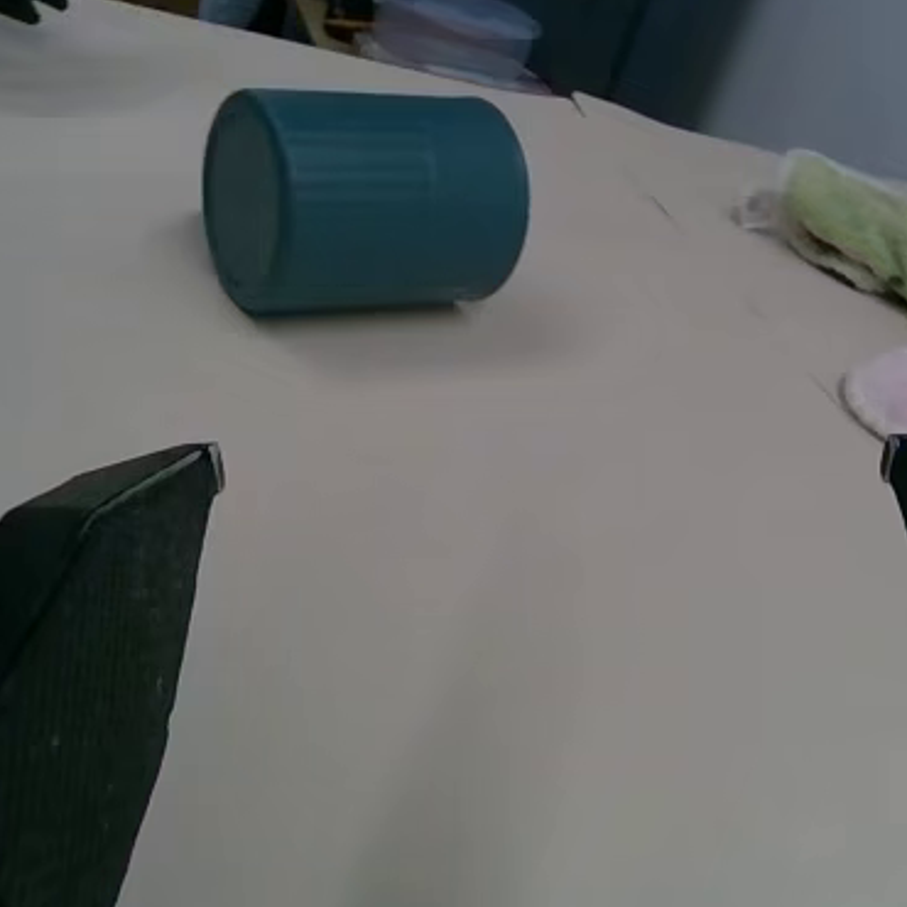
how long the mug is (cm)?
11.9
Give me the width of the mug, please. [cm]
7.5
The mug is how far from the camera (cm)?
31.8
